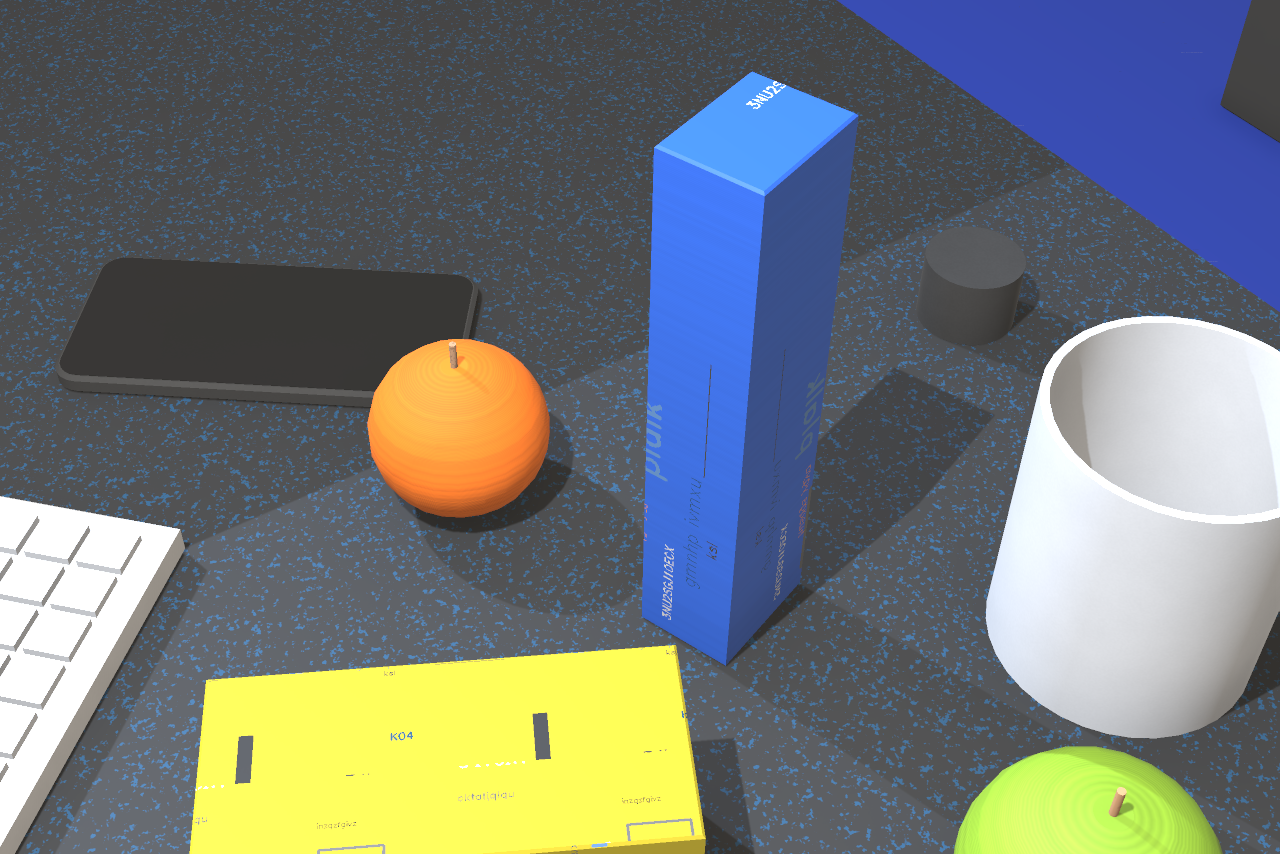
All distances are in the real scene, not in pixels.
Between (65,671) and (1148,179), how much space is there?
5.268 ft

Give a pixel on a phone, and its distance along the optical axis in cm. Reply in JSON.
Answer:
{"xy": [257, 329], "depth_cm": 66.8}

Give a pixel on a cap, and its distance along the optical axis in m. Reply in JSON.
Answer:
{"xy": [970, 285], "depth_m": 0.661}

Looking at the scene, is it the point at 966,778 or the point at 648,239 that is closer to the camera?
the point at 966,778

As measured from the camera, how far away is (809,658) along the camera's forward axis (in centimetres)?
56.5

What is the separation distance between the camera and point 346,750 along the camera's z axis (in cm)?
44.9

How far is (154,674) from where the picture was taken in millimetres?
556

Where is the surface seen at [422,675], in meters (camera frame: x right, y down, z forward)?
(-0.060, 0.069, 0.467)

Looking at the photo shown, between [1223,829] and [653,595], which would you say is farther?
[653,595]

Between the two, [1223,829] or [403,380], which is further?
[403,380]

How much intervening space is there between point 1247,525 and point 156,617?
35.1 cm

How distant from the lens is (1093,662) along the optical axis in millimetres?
526

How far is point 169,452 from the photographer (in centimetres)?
63.0

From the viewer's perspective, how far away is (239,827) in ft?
1.417

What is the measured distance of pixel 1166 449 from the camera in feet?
1.872

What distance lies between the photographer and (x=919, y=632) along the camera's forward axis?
0.574 metres

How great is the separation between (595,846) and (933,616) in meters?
0.191

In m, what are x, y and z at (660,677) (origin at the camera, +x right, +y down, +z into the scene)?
(0.006, 0.069, 0.468)

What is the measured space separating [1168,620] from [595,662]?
17.3cm
